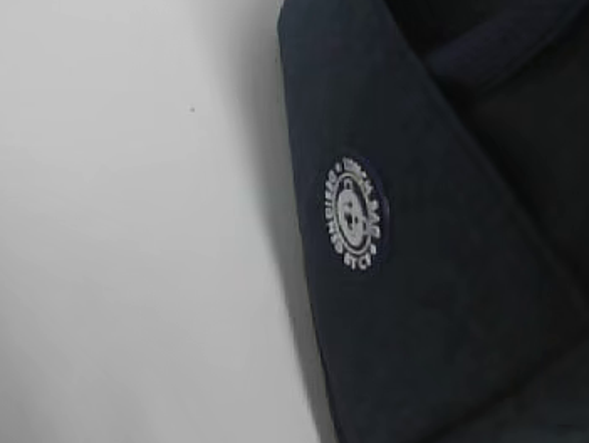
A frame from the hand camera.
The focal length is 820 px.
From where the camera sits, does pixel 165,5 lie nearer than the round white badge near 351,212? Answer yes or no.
no
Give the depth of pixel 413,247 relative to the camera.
~241 mm
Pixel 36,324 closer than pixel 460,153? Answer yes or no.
no
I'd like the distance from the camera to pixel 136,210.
~331 mm
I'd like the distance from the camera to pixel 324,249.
~294 mm
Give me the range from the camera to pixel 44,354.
~307 mm
